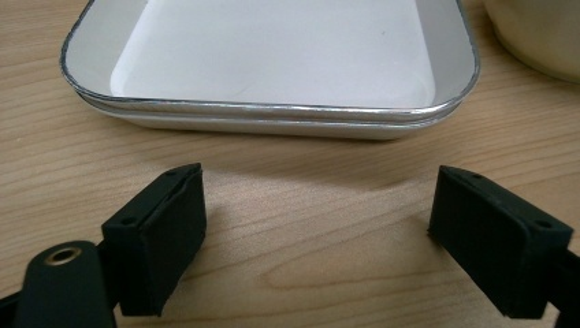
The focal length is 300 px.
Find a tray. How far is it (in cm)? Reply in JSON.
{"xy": [345, 69], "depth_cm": 13.0}
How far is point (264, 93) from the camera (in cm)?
12.4
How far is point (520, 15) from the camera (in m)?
0.12
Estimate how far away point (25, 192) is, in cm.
10.9
